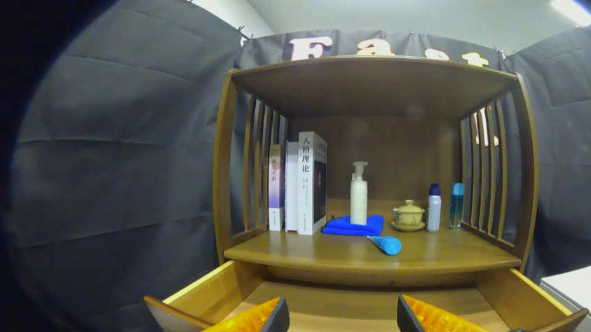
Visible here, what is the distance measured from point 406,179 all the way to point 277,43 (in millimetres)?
1354

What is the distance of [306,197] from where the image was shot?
51.3 cm

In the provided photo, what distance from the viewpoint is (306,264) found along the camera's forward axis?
0.321 m

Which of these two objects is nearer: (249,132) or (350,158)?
(249,132)

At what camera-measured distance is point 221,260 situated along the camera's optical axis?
0.368 meters

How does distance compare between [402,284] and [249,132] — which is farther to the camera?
[249,132]

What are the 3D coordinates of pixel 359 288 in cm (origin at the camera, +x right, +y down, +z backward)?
(12.0, 27.7, -37.8)

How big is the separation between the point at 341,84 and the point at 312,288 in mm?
482

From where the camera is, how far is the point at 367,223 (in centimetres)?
51.9

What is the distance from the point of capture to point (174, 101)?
0.968m

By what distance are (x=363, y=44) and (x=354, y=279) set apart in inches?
56.73

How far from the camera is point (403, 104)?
0.505 m

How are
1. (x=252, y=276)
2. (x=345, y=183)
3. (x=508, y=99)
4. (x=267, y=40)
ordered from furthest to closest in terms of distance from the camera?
(x=267, y=40)
(x=508, y=99)
(x=345, y=183)
(x=252, y=276)

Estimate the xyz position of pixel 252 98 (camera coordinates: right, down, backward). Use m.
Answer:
(-0.105, -0.181, -0.507)

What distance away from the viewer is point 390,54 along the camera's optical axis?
1.133m

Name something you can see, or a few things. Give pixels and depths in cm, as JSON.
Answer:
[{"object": "folded blue cloth", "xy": [347, 228], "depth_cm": 49.8}, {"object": "saucer", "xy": [410, 227], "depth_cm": 47.4}, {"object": "blue tube", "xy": [385, 244], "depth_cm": 34.7}, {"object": "blue bottle", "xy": [456, 206], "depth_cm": 46.6}, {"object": "countertop", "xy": [307, 254], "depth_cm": 36.2}, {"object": "white pump bottle", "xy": [359, 194], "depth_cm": 54.0}]

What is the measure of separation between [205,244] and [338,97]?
2.993ft

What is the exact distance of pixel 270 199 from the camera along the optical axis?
0.559m
